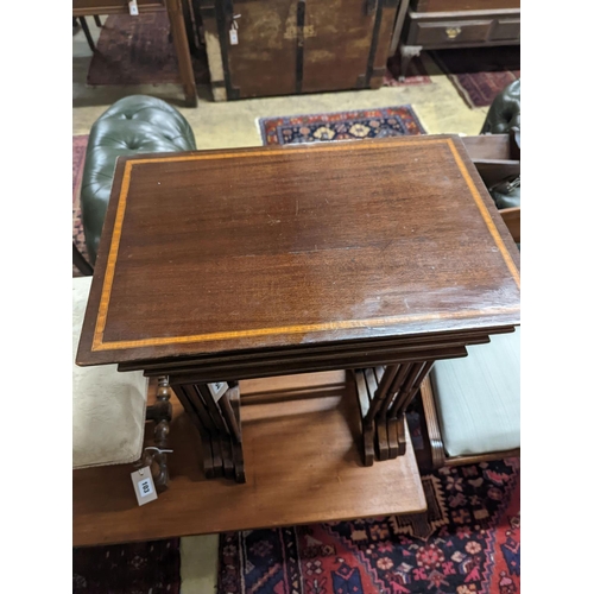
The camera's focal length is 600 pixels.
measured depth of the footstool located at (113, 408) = 87.0 centimetres
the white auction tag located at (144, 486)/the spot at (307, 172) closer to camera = the spot at (307, 172)
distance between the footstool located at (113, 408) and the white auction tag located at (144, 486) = 16.4 centimetres
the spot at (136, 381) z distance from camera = 89.7 centimetres
